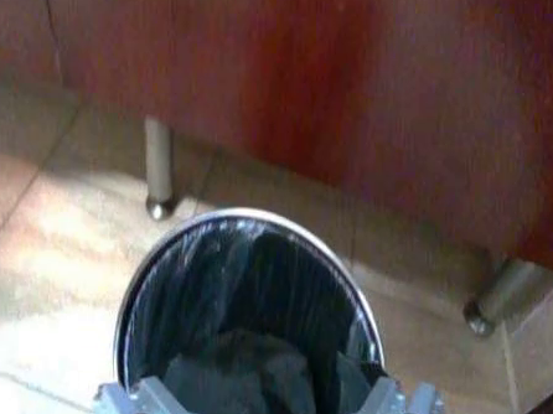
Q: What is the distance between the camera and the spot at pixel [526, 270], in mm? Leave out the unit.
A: 668
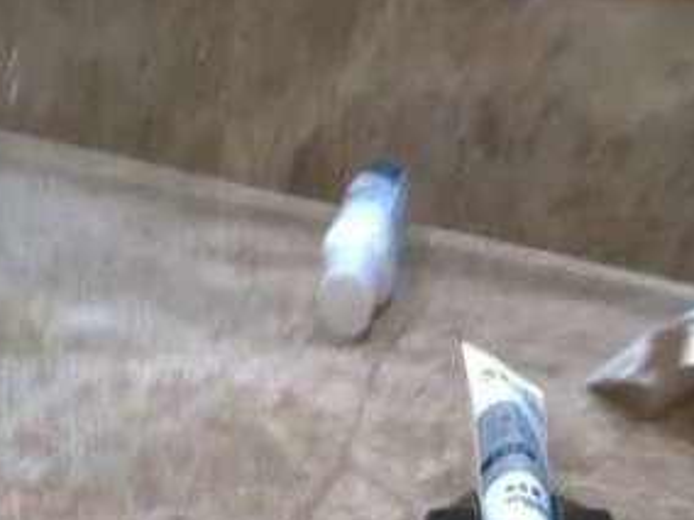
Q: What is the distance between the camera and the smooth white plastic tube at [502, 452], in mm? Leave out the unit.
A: 222
